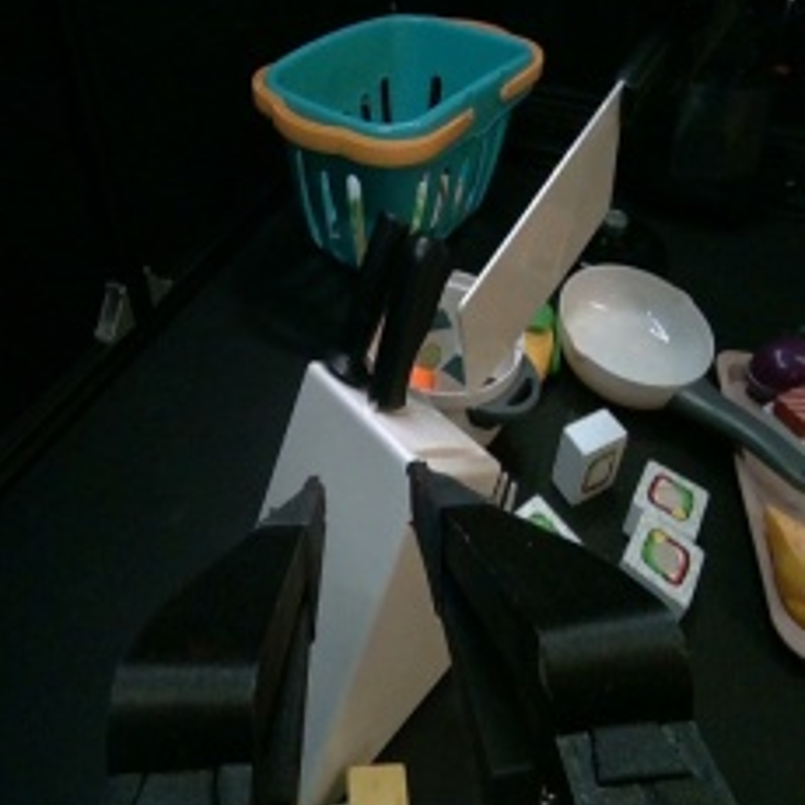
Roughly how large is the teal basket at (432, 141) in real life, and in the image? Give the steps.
Real span ≈ 25.5 cm
Opposite edges: (294, 174), (541, 68)
Span in the image = √((541 − 294)² + (174 − 68)²) = 269 px
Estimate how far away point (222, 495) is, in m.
0.372
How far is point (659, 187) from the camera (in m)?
0.578
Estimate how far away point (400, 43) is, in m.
0.634
